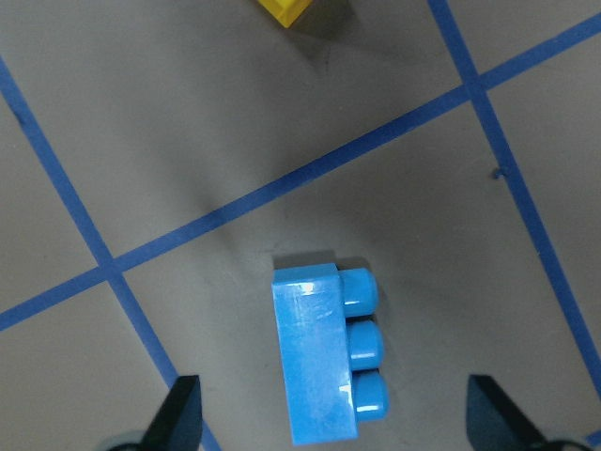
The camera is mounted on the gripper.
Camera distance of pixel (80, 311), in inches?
10.4

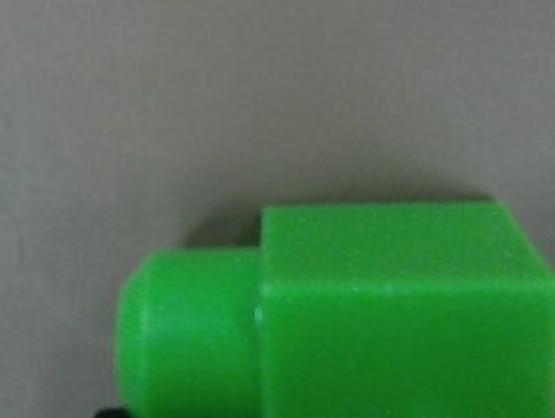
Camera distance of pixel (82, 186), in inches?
5.7

